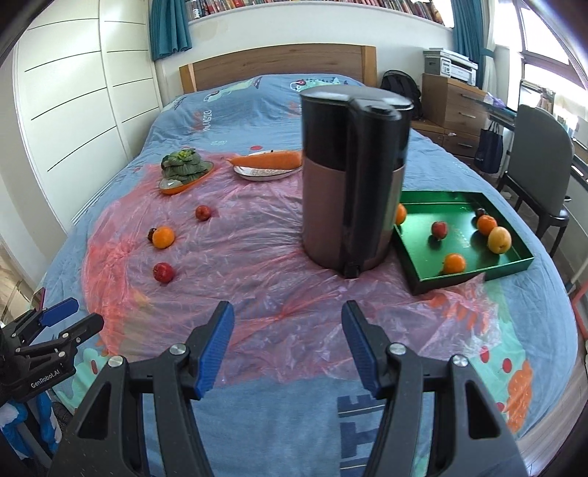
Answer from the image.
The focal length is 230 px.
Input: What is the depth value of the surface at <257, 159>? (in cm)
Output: 54.2 centimetres
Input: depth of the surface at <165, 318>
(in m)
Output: 0.276 metres
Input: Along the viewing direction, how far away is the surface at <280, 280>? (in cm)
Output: 30.4 centimetres
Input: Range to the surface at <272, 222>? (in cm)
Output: 39.6 centimetres
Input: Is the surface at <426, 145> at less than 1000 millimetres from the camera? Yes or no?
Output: yes
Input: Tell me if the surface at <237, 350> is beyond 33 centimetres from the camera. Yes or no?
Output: no
